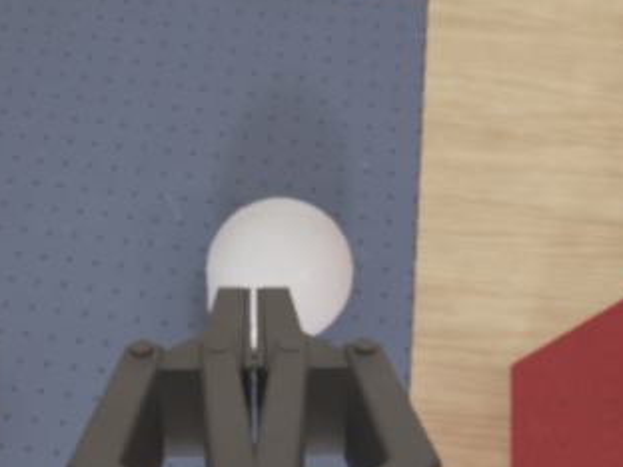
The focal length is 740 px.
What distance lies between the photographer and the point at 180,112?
34.8cm

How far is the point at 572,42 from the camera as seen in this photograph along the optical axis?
4.838ft

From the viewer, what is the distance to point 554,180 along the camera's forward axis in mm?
1369

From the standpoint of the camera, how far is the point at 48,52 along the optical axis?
0.355 meters

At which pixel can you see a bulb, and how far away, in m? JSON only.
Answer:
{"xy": [284, 258], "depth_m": 0.266}

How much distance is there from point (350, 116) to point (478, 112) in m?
1.110

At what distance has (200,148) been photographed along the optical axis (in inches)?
13.45

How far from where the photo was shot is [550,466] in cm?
102.1

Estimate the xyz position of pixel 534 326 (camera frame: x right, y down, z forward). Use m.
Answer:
(0.372, 0.156, 1.271)

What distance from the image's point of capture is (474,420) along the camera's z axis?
1211 mm

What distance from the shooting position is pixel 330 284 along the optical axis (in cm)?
27.3

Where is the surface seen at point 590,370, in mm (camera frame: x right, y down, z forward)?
(338, 167, 927)
